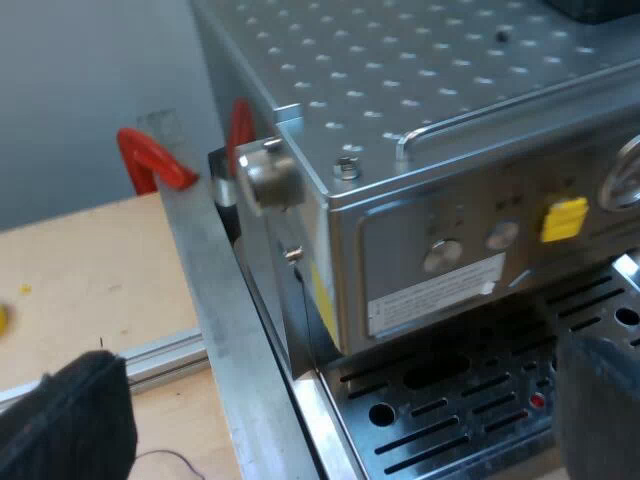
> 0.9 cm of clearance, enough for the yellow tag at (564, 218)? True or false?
False
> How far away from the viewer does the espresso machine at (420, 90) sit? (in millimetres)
Depth: 260 mm.
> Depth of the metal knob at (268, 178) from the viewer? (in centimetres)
Its depth is about 28.7 cm.
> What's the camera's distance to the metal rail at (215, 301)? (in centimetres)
53.4 cm or so.
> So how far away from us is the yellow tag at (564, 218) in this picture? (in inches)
Around 10.5 in.
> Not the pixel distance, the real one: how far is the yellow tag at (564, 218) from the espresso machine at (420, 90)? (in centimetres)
It's about 8.4 cm.
